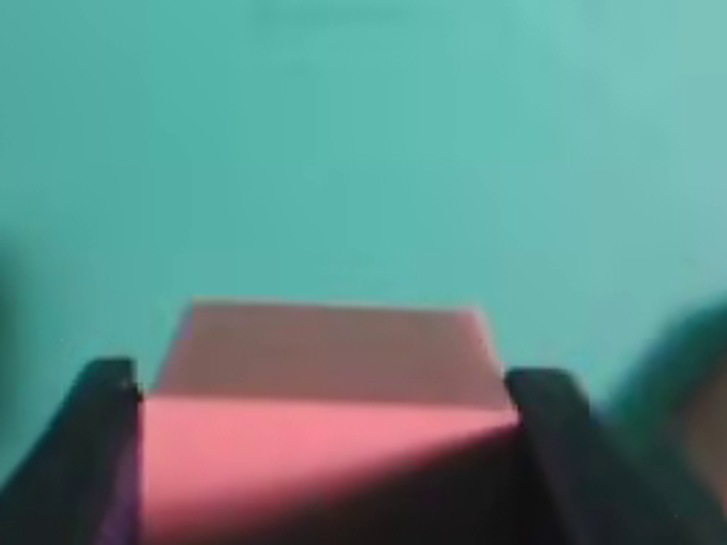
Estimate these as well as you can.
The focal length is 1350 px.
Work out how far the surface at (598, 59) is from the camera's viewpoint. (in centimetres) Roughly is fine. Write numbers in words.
twenty-one centimetres

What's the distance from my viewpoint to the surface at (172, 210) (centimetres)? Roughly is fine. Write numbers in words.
twenty-one centimetres

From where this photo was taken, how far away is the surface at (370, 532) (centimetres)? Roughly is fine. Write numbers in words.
eleven centimetres

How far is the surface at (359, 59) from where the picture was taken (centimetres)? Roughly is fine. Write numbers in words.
twenty-one centimetres

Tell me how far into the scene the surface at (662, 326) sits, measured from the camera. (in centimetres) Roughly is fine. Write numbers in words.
twenty-two centimetres

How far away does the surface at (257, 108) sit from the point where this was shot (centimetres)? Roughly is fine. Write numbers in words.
twenty-one centimetres

